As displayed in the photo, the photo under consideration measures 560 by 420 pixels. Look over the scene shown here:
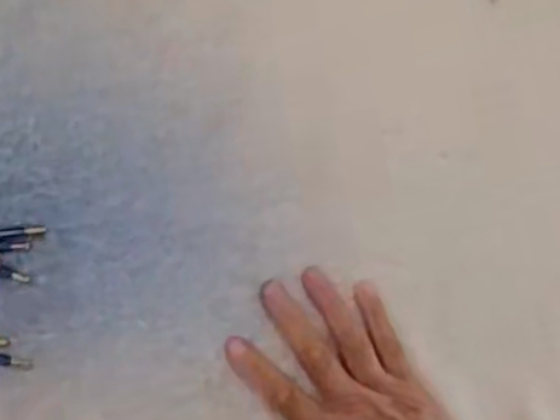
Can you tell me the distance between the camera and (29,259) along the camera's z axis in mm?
473

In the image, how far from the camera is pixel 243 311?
0.509m

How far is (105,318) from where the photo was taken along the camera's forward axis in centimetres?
48.5

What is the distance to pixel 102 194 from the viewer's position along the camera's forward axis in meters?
0.484

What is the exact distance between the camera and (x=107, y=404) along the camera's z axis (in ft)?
1.609

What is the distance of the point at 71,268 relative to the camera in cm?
47.9

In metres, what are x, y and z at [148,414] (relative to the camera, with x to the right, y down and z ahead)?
(-0.081, 0.119, 0.497)

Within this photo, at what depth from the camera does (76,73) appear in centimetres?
47.9

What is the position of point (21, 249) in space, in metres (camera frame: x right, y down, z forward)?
(-0.152, 0.024, 0.469)

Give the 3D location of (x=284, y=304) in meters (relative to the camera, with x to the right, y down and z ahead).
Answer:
(-0.001, 0.055, 0.512)

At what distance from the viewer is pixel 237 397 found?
0.508 meters

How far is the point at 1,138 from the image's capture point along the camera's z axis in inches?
18.29
